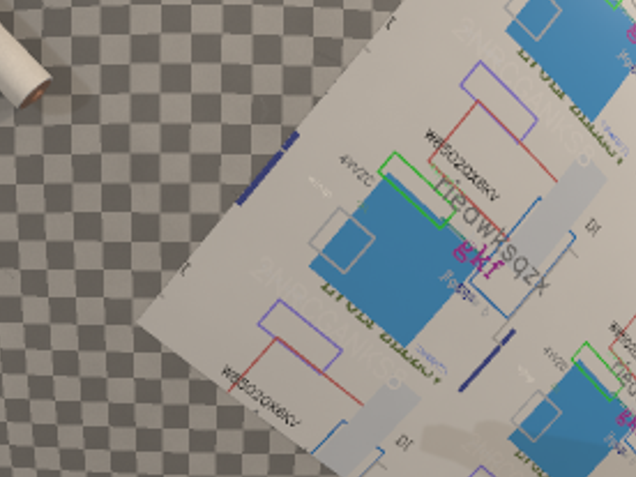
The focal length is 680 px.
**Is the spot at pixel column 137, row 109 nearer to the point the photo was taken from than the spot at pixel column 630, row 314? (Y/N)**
Y

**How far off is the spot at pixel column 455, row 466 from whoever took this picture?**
23.9 centimetres

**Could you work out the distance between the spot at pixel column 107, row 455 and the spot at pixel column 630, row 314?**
19.9 centimetres

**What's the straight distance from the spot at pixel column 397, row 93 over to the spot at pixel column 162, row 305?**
10.1 centimetres

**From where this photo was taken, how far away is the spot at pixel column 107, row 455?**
21.9 centimetres

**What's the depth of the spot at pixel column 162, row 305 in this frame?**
21.2 centimetres

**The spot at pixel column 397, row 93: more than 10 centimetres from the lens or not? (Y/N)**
Y

